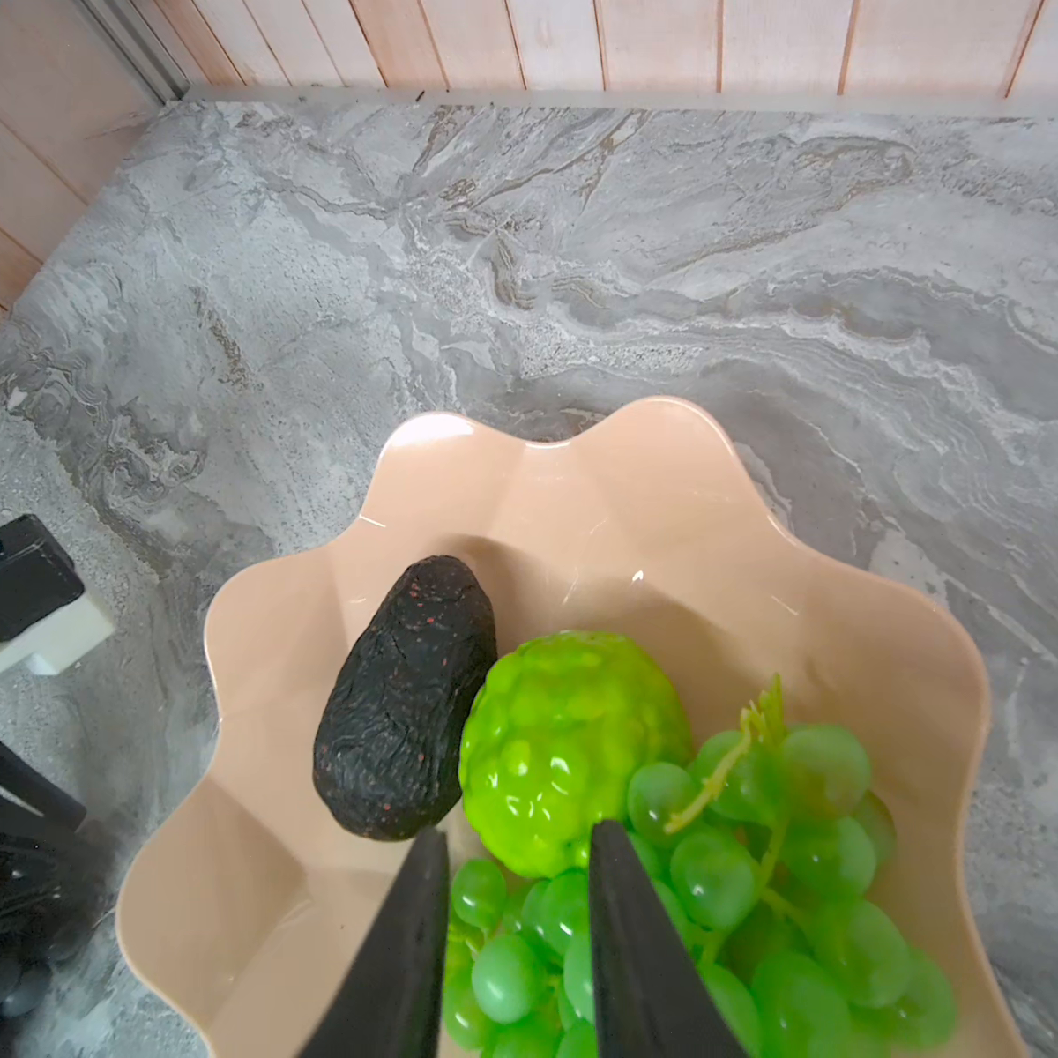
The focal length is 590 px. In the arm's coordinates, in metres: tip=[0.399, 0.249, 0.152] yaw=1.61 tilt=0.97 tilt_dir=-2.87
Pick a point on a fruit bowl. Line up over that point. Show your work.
Fruit bowl: pixel (614, 531)
Going straight down, the gripper lands at: (631, 845)
Offset right in the image ≈ 0.010 m, after correcting for the viewing angle (in raw pixels, the point is left of the landing spot)
Offset up in the image ≈ 0.095 m
Image right, in the arm's axes = (cos(yaw), sin(yaw)) = (cos(1.61), sin(1.61)) = (-0.039, 0.999)
Image up, in the arm's axes = (-sin(yaw), cos(yaw)) = (-0.999, -0.039)
Move = offset right × image right + offset up × image up = 0.010 × (-0.039, 0.999) + 0.095 × (-0.999, -0.039) = (-0.095, 0.006) m
New position = tip + move = (0.399, 0.249) + (-0.095, 0.006) = (0.304, 0.255) m
Distance to move = √((-0.095)² + 0.006²) = 0.095 m
Lined up already (within 0.02 m)? 0.095 ≥ 0.02, so no
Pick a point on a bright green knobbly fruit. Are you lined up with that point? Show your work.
Bright green knobbly fruit: pixel (579, 711)
Going straight down, the gripper lands at: (631, 845)
Offset right in the image ≈ 0.001 m
Offset up in the image ≈ 0.031 m
Image right, in the arm's axes = (cos(yaw), sin(yaw)) = (cos(1.61), sin(1.61)) = (-0.039, 0.999)
Image up, in the arm's axes = (-sin(yaw), cos(yaw)) = (-0.999, -0.039)
Move = offset right × image right + offset up × image up = 0.001 × (-0.039, 0.999) + 0.031 × (-0.999, -0.039) = (-0.031, 0.000) m
New position = tip + move = (0.399, 0.249) + (-0.031, 0.000) = (0.368, 0.249) m
Distance to move = √((-0.031)² + 0.000²) = 0.031 m
Lined up (within 0.02 m)? 0.031 ≥ 0.02, so no
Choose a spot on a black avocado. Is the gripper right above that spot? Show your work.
Black avocado: pixel (385, 751)
Going straight down, the gripper lands at: (631, 845)
Offset right in the image ≈ -0.064 m
Offset up in the image ≈ 0.026 m
Image right, in the arm's axes = (cos(yaw), sin(yaw)) = (cos(1.61), sin(1.61)) = (-0.039, 0.999)
Image up, in the arm's axes = (-sin(yaw), cos(yaw)) = (-0.999, -0.039)
Move = offset right × image right + offset up × image up = -0.064 × (-0.039, 0.999) + 0.026 × (-0.999, -0.039) = (-0.023, -0.065) m
New position = tip + move = (0.399, 0.249) + (-0.023, -0.065) = (0.376, 0.184) m
Distance to move = √((-0.023)² + (-0.065)²) = 0.069 m
Lined up (within 0.02 m)? 0.069 ≥ 0.02, so no
